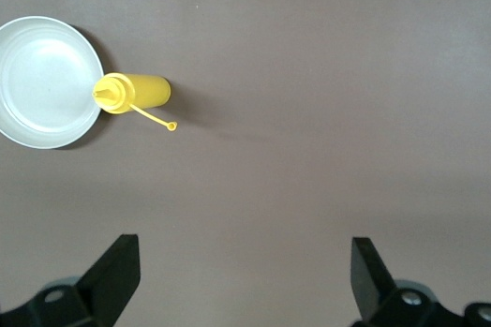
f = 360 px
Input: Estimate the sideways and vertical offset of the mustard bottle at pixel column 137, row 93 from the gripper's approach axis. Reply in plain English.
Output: The in-plane displacement from the gripper axis to the mustard bottle at pixel column 137, row 93 amounts to 14.7 cm left and 5.2 cm up.
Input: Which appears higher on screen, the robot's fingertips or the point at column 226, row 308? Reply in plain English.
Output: In the photo, the robot's fingertips appear higher than the point at column 226, row 308.
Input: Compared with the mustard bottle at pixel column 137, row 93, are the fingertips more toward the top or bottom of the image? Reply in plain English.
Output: The fingertips are closer to the bottom edge than the mustard bottle at pixel column 137, row 93.
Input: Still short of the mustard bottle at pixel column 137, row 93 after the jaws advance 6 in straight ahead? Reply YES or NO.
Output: YES
